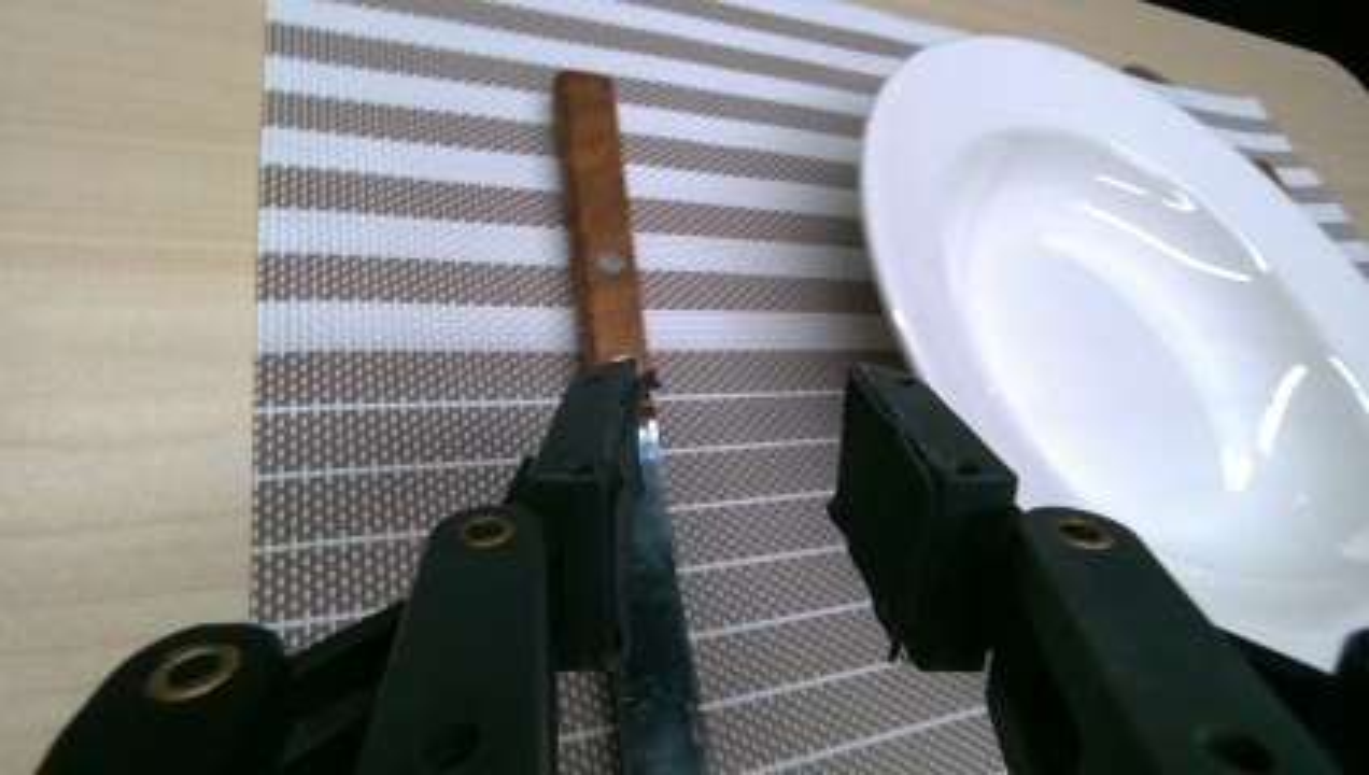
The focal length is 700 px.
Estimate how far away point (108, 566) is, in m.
0.108
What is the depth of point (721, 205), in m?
0.191
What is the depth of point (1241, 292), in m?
0.231
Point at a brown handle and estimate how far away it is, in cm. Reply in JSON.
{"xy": [586, 117], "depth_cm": 17.3}
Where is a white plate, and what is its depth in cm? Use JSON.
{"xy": [1128, 305], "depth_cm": 22.5}
